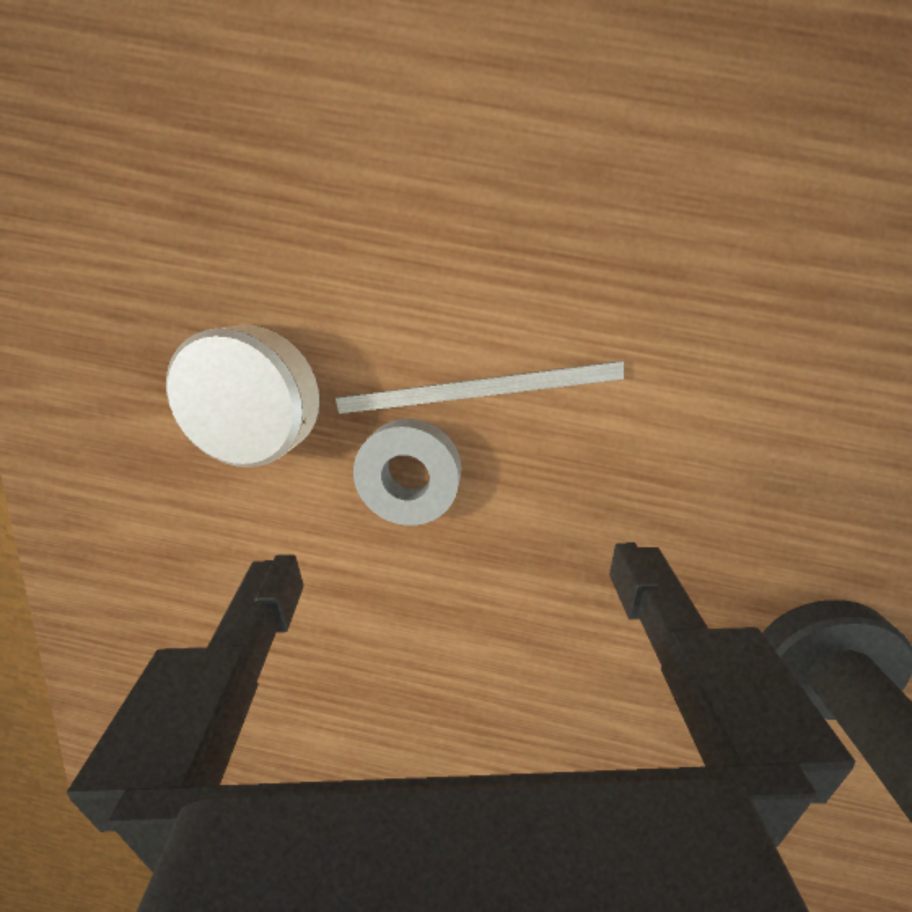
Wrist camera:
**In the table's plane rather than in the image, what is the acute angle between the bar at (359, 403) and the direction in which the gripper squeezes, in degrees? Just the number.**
7

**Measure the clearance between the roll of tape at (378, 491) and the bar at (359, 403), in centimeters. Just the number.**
1.0

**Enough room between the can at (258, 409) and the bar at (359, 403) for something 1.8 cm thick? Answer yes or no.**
No.

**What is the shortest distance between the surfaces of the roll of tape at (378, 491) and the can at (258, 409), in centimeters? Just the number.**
3.5

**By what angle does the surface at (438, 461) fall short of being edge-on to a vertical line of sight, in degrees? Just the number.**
90

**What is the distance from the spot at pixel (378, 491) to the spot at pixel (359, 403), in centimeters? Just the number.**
5.8

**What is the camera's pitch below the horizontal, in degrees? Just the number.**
68

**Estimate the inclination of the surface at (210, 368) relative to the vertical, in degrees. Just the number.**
90

